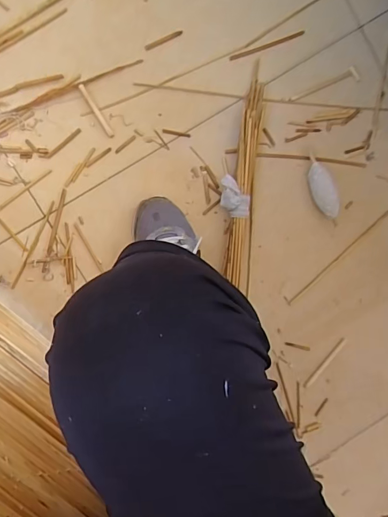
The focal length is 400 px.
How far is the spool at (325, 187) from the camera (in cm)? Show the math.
Edge pixels: (310, 155), (335, 220)
Actual span ≈ 11.2 cm
Span in the image = √((335 - 310)² + (220 - 155)²) = 70 px
Distance = focal length · actual span / span in the image = 400 · 11.2 / 70 = 64.0 cm
